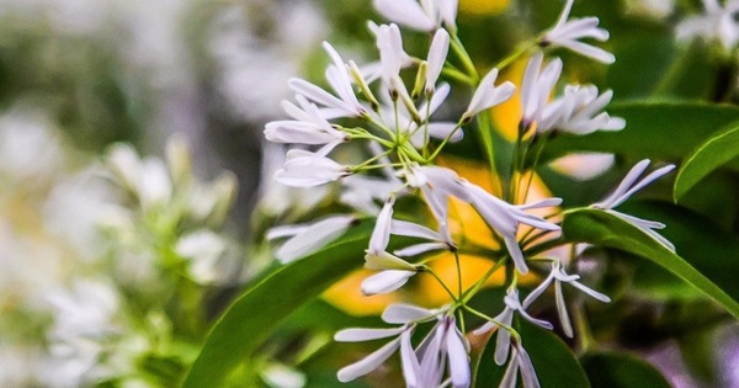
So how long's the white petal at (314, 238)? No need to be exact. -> 2 cm.
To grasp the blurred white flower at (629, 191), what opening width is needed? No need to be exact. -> 2 cm.
